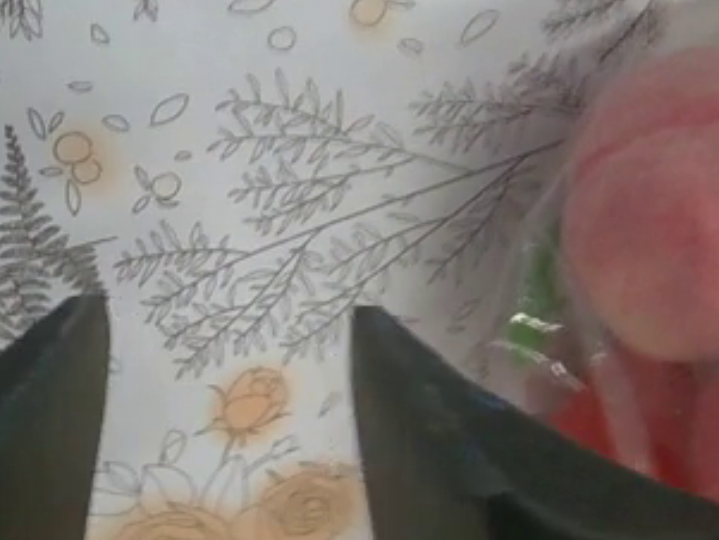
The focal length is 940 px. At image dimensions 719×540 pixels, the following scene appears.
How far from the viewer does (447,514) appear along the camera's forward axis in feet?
0.287

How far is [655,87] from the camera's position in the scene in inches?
8.48

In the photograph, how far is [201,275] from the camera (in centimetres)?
23.7

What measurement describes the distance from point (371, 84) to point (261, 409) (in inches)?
3.60

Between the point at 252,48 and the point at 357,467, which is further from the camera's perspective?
the point at 357,467

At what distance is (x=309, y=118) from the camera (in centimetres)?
23.1

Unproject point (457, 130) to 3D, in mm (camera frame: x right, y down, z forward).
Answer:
(25, -36, 245)

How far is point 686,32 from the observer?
255 millimetres

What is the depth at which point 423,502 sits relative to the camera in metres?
0.097

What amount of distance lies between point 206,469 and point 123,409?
3.0cm

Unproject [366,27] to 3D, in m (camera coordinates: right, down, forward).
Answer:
(0.002, -0.059, 0.228)

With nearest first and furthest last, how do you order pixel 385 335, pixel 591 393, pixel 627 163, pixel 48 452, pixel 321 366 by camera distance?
pixel 48 452 < pixel 385 335 < pixel 627 163 < pixel 591 393 < pixel 321 366

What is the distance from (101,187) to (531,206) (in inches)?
4.48

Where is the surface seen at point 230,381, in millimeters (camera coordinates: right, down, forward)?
(-35, 29, 250)

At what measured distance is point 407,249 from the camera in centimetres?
25.2

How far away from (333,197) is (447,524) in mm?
159

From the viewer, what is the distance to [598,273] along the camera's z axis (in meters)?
0.216

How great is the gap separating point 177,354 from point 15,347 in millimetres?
128

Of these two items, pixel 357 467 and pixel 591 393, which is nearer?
pixel 591 393

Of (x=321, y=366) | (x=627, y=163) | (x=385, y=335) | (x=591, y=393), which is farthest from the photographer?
(x=321, y=366)

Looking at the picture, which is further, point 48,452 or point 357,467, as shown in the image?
point 357,467

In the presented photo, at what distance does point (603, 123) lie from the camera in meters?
0.223

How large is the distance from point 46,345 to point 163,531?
15.6 cm
